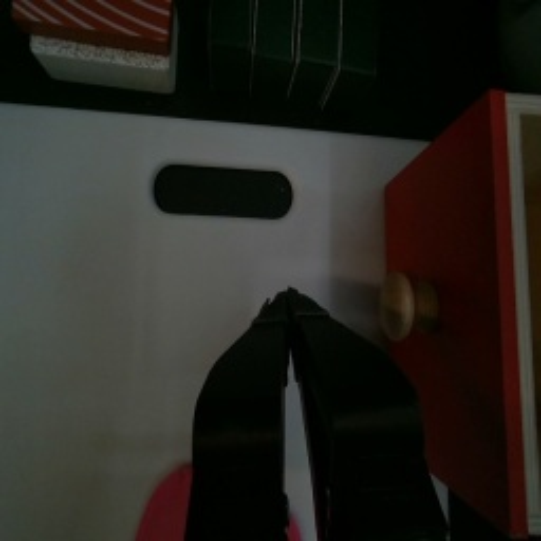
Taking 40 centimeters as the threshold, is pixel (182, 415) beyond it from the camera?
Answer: no
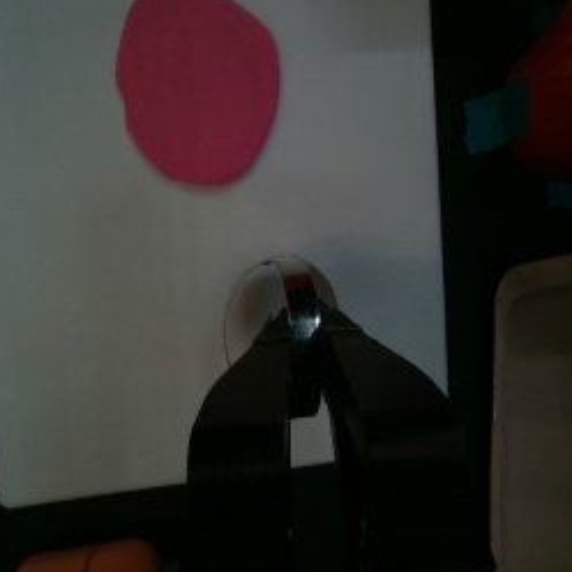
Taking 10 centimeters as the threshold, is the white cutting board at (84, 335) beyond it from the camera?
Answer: yes
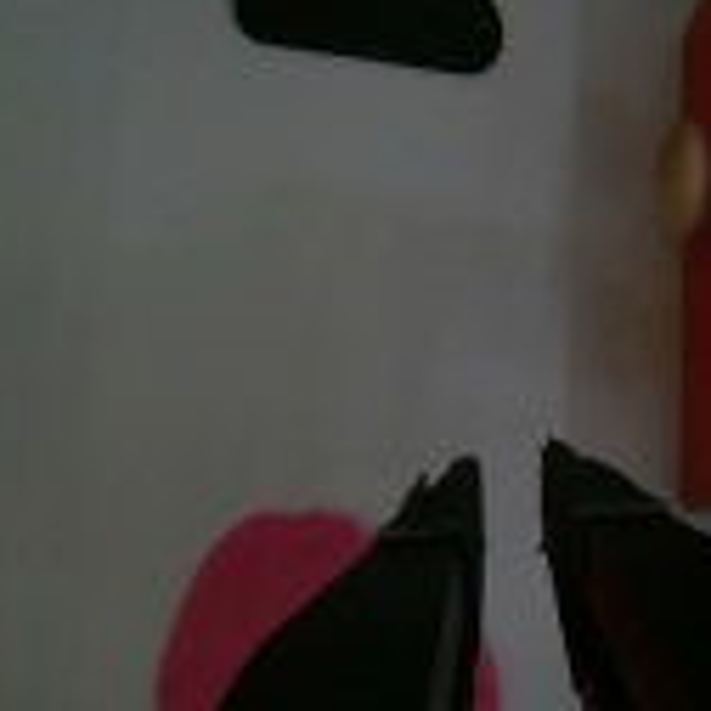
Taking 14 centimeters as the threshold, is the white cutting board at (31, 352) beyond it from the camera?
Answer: yes
